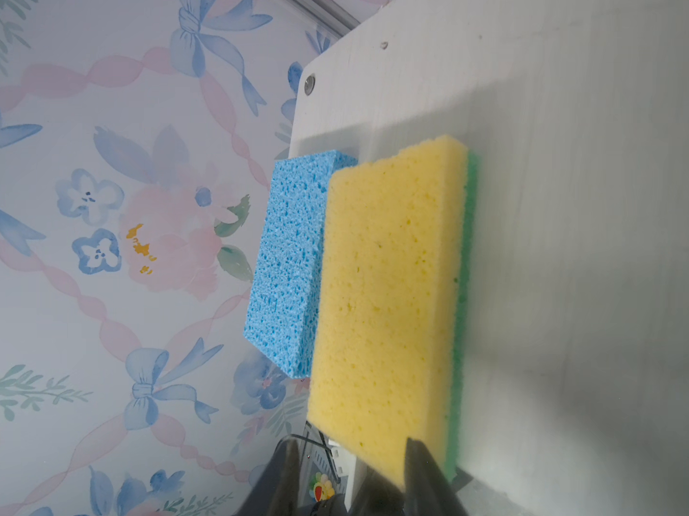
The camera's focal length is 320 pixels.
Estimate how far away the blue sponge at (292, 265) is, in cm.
18.3
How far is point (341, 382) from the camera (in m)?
0.14
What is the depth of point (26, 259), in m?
0.42
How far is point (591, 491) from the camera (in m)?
0.09
